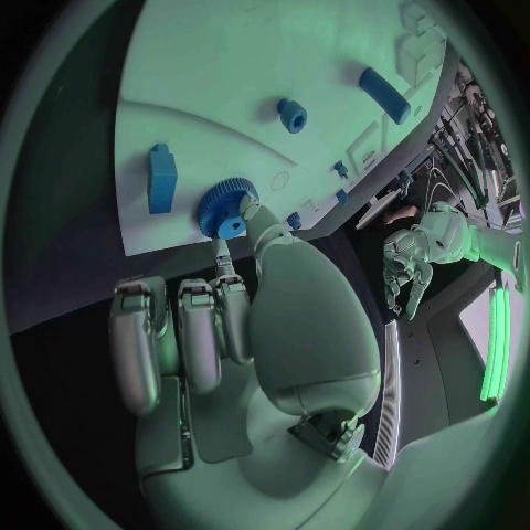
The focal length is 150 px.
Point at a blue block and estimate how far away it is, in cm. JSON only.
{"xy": [162, 179], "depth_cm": 5.4}
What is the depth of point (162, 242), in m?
0.124
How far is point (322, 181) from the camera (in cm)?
19.7
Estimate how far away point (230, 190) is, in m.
0.107
